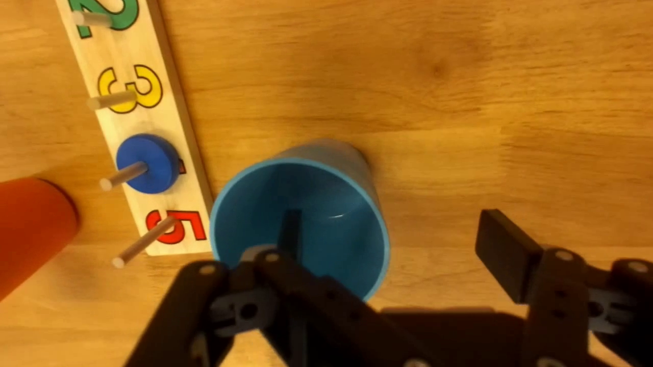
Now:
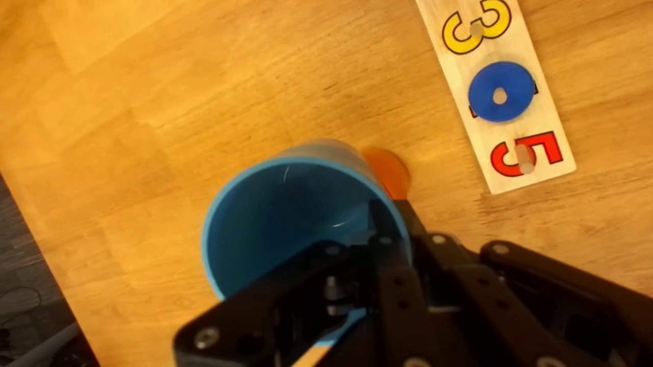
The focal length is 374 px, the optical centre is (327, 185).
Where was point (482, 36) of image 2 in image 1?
[136, 102]
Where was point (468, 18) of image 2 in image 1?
[123, 78]
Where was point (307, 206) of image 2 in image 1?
out of view
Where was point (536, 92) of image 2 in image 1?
[184, 171]
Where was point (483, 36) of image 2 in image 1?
[137, 102]
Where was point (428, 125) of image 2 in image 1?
[97, 170]
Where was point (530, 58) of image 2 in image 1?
[180, 138]
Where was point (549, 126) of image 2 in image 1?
[195, 206]
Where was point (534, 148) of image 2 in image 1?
[183, 222]
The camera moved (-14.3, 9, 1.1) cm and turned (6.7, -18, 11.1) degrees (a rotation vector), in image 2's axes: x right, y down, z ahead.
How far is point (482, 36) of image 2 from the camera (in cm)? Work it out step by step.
Same point in image 1: (136, 102)
Lens distortion: small
Without the rotation = (136, 102) rotated by (-6.7, 18, -11.1) degrees = (262, 176)
Parallax in x = 262 − 482 = -220 px
Pixels from centre = 262 − 327 = -65 px
Depth = (focal length × move right − pixels from centre × move ahead) / parallax = (374 × (-14.3) − (-65) × 1.1) / (-220) = (-5348.2 − (-71.5)) / (-220) = -5276.7 / (-220) = 24.0 cm
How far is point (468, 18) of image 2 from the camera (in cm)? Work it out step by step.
Same point in image 1: (123, 78)
Lens distortion: small
Without the rotation = (123, 78) rotated by (-6.7, 18, -11.1) degrees = (249, 158)
Parallax in x = 249 − 468 = -219 px
Pixels from centre = 249 − 327 = -78 px
Depth = (focal length × move right − pixels from centre × move ahead) / parallax = (374 × (-14.3) − (-78) × 1.1) / (-219) = (-5348.2 − (-85.8)) / (-219) = -5262.4 / (-219) = 24.0 cm
